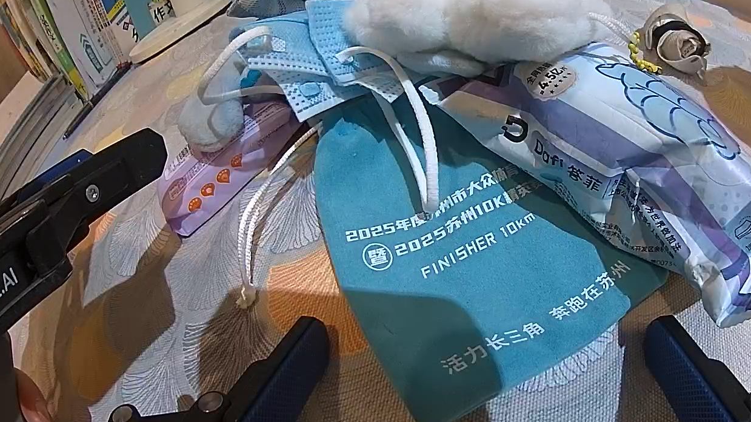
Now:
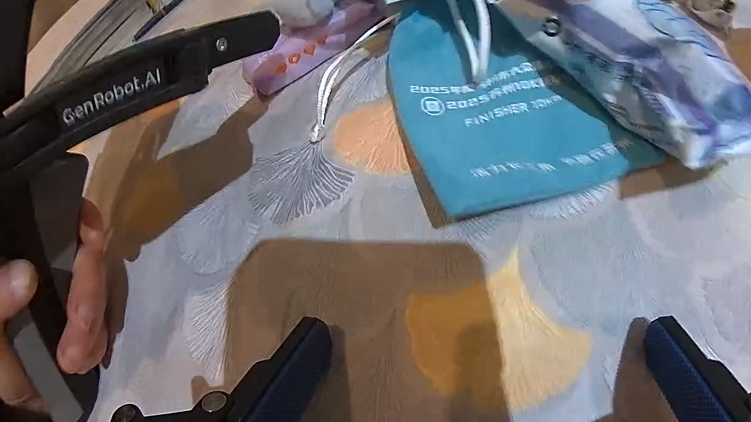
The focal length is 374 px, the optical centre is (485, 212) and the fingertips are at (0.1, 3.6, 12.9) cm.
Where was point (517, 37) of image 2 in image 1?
[470, 141]
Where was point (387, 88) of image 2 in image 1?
[319, 228]
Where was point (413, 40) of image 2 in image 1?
[342, 157]
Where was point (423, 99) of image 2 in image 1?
[364, 249]
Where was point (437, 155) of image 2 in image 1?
[393, 336]
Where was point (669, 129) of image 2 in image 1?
[684, 266]
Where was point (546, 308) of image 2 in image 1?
out of view
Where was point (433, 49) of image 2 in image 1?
[368, 166]
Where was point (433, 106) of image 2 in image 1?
[379, 257]
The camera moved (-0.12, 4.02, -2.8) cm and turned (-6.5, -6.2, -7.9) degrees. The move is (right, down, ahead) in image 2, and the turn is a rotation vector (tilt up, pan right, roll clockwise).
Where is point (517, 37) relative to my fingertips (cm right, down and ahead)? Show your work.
Same point in image 1: (470, 141)
Lens distortion: too large to triangulate
Estimated depth: about 16.7 cm
Right of the camera: about 1.6 cm
Down from the camera: about -8.6 cm
From the fingertips = (right, down, depth) - fingertips = (1.6, -8.6, 16.7) - (0.1, 3.6, 12.9) = (1.5, -12.2, 3.8) cm
Would closing now pinch that exact spot? no
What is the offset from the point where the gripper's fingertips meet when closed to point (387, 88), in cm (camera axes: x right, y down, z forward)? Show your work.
Same point in image 1: (319, 228)
Lens distortion: too large to triangulate
Estimated depth: about 16.4 cm
Right of the camera: about -4.6 cm
Down from the camera: about -5.9 cm
From the fingertips = (right, down, depth) - fingertips = (-4.6, -5.9, 16.4) - (0.1, 3.6, 12.9) = (-4.7, -9.5, 3.5) cm
Would closing now pinch that exact spot? no
